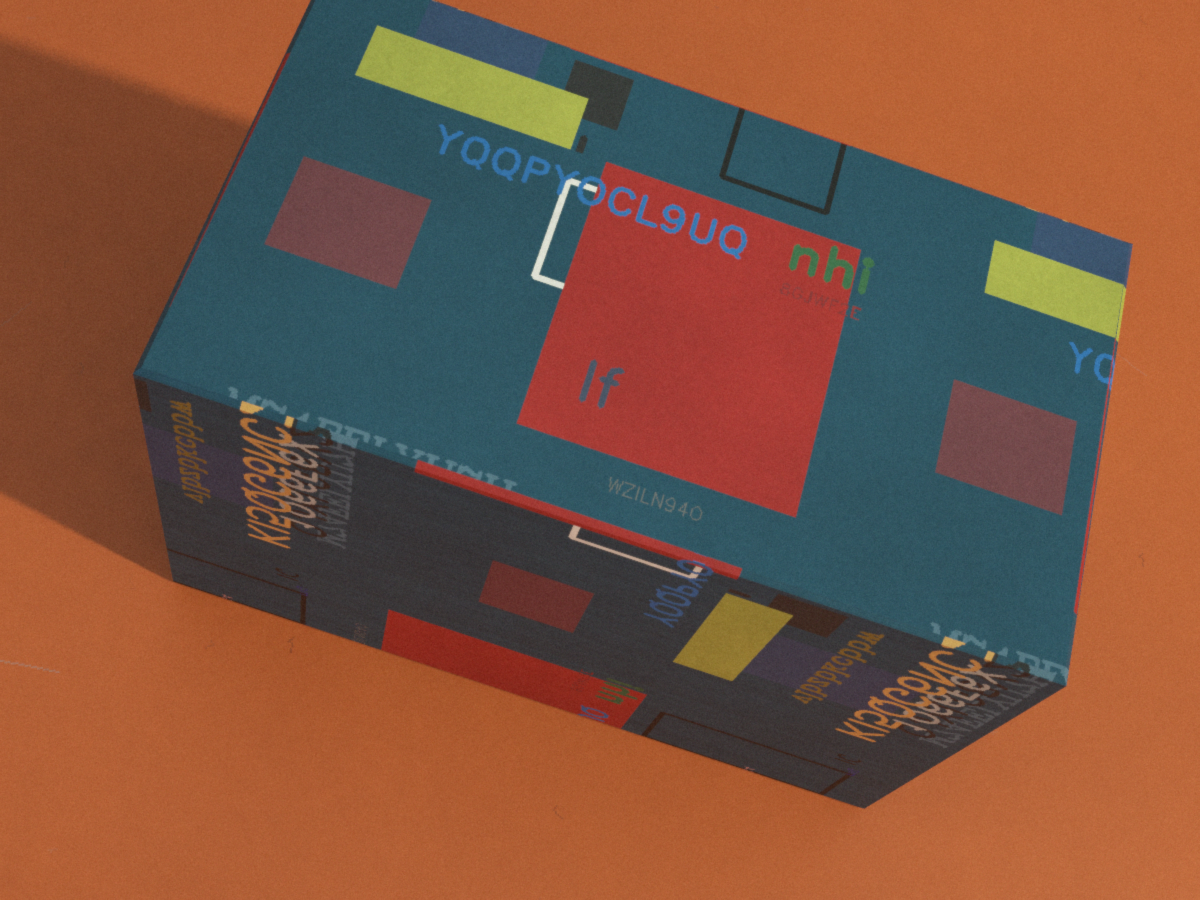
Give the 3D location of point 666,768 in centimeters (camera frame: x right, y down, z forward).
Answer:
(1.1, 5.2, 25.7)

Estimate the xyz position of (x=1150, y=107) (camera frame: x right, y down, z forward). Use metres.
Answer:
(0.116, -0.072, 0.333)

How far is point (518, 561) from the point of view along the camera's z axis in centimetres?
20.5

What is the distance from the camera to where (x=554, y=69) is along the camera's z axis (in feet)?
0.70

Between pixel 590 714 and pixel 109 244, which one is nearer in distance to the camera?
pixel 590 714

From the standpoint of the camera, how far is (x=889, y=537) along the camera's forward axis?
0.639ft

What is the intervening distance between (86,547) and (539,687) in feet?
0.25

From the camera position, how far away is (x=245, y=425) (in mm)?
191

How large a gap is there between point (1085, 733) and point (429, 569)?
12.5 cm

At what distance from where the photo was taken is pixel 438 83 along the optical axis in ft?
0.69

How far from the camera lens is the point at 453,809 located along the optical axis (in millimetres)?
248

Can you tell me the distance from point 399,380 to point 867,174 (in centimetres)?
7.2

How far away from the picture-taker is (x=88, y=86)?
28.9 centimetres

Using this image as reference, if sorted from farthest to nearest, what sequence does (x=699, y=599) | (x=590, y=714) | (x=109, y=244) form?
(x=109, y=244), (x=590, y=714), (x=699, y=599)

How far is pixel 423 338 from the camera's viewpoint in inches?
7.65

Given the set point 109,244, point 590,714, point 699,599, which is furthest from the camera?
point 109,244

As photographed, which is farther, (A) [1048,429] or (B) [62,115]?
(B) [62,115]

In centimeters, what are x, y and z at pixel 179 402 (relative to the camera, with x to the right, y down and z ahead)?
(-5.1, -0.6, 19.0)

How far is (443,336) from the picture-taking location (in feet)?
0.64

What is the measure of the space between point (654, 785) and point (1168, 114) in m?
0.18

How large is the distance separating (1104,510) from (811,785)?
8.1cm

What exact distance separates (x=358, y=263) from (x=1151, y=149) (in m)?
0.20
